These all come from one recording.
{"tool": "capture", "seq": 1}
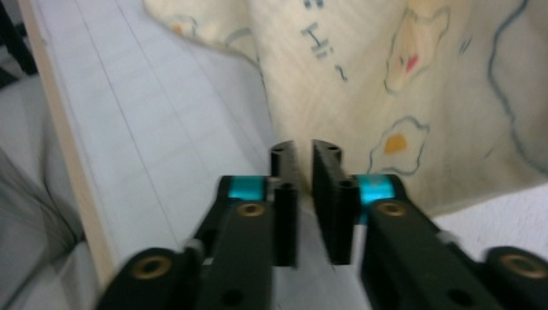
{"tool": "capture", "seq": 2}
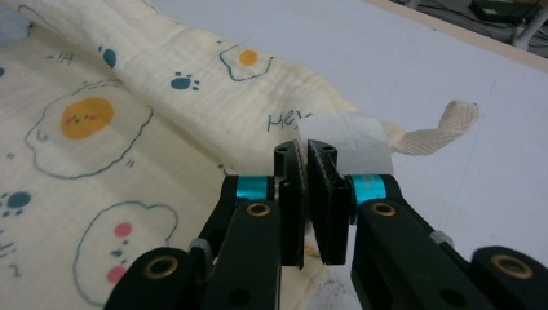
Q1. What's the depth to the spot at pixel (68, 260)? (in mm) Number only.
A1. 137

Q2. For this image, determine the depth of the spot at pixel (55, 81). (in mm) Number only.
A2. 207

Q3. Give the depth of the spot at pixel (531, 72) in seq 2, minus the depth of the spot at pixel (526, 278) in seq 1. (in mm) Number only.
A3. 214

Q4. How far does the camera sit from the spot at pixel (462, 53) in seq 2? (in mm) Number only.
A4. 274

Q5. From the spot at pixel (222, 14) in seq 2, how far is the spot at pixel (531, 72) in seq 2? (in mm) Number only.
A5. 302

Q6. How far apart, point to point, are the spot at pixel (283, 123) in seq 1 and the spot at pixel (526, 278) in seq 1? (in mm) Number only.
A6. 97

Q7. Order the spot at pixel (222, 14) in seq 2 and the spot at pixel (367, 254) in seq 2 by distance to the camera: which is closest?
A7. spot at pixel (367, 254) in seq 2

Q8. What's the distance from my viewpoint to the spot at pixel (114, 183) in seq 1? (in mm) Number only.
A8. 138

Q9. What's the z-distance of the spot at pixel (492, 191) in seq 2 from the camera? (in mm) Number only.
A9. 181

